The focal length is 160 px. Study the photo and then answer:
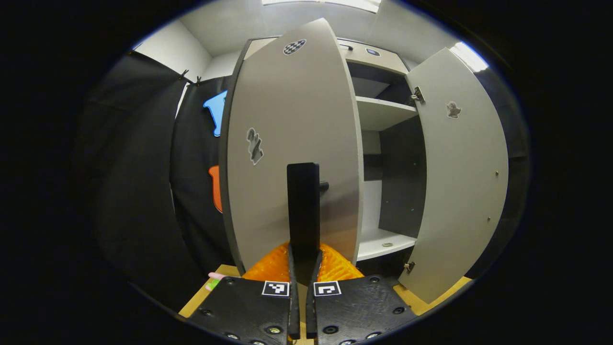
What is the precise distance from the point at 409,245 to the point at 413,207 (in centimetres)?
13.1

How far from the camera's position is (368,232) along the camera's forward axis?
0.546 meters

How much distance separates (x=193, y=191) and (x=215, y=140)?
13.10 inches

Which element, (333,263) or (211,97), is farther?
(211,97)

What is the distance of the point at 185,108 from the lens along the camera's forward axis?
64.1 centimetres

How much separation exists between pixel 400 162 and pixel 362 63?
0.370 meters

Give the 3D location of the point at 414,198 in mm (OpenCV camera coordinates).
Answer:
(322, 79, 364)

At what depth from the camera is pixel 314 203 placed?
11.5 centimetres

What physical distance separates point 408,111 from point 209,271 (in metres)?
1.340

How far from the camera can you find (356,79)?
0.384 meters

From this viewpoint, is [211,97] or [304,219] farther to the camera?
[211,97]

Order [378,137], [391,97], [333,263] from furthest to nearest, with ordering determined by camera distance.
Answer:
[378,137]
[391,97]
[333,263]

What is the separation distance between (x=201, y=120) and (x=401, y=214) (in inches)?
42.13

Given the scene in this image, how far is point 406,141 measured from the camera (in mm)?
392

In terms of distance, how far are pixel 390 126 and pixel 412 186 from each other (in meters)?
0.257

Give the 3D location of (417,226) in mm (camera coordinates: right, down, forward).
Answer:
(324, 170, 330)

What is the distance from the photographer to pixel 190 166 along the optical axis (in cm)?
66.2

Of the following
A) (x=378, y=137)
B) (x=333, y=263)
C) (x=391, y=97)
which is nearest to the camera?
(x=333, y=263)

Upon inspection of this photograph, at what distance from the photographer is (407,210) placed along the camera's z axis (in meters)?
0.394

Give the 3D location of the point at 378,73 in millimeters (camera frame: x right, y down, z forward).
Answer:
(219, -343, 323)

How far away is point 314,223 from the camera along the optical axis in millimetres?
115

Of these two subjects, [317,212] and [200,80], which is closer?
[317,212]

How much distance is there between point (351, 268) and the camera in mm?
86
